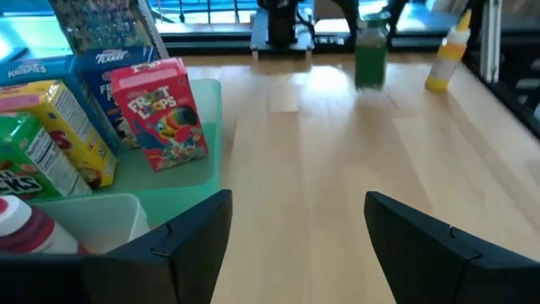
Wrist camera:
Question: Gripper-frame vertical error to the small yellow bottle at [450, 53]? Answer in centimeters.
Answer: up: 6.0 cm

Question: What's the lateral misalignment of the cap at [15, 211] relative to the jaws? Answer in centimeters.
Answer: left: 20.0 cm

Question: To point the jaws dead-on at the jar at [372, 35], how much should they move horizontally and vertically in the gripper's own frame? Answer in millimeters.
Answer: right: 128 mm and up: 83 mm

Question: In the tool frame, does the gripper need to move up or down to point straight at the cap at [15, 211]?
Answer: down

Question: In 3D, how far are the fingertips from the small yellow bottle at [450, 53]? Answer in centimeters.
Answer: 44.3 cm

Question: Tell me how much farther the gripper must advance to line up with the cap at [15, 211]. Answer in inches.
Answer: 3.0 in

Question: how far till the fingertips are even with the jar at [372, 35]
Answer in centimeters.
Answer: 31.7 cm

